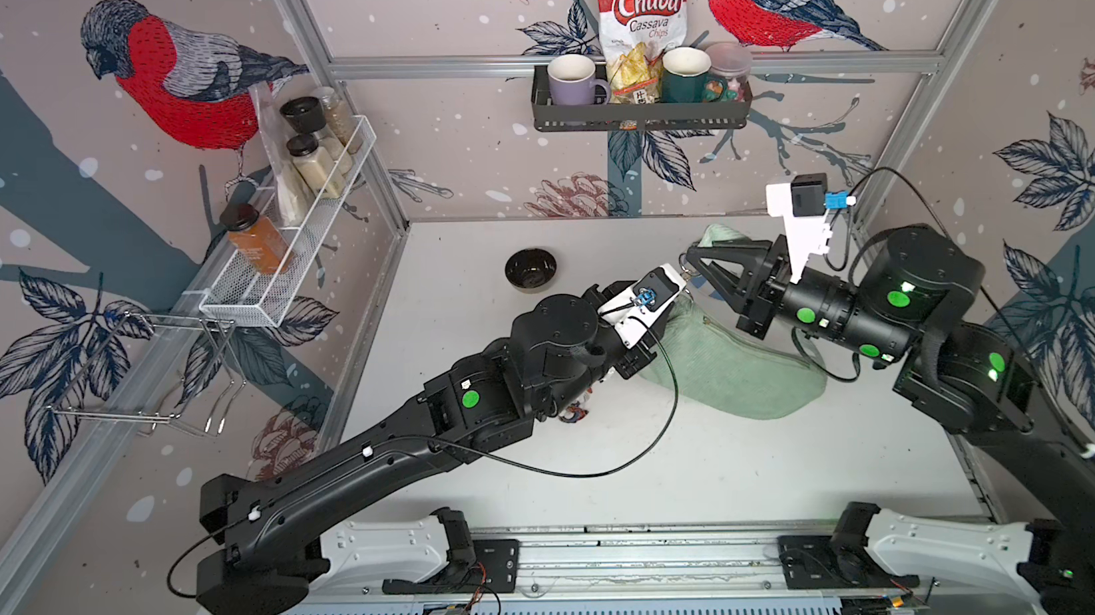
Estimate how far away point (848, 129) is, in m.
1.118
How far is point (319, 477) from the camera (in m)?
0.404
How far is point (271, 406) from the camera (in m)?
0.828
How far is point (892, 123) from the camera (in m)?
1.094
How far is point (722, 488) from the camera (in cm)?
83.1
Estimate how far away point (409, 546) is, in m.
0.582
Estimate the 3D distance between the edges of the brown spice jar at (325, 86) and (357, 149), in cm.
12.0
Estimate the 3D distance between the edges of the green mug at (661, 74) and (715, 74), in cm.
9.9
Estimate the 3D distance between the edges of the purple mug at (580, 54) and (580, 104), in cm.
9.0
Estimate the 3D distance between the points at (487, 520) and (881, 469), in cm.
68.9
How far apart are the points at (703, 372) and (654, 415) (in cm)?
30.0
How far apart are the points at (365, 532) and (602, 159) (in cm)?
87.4
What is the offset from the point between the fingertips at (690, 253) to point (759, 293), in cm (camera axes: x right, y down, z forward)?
5.8, 3.8, -4.1
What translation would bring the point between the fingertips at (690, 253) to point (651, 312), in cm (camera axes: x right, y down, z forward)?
-4.4, 5.6, -4.1
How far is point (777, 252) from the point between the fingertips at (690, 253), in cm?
8.6
